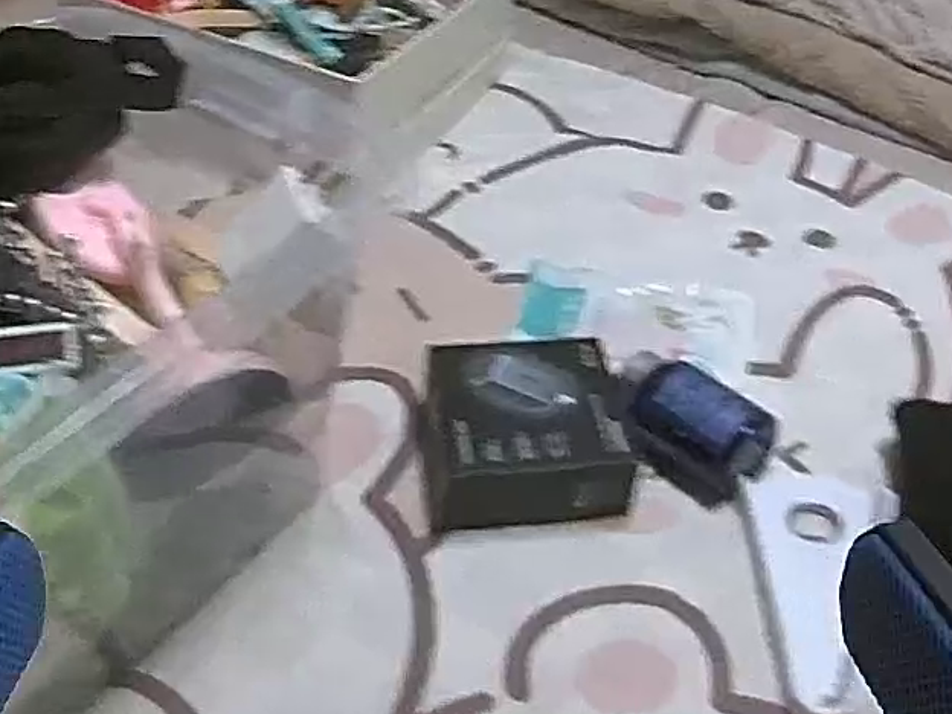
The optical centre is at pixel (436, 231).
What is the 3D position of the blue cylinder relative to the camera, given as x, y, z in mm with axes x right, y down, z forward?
[134, 79, 482]
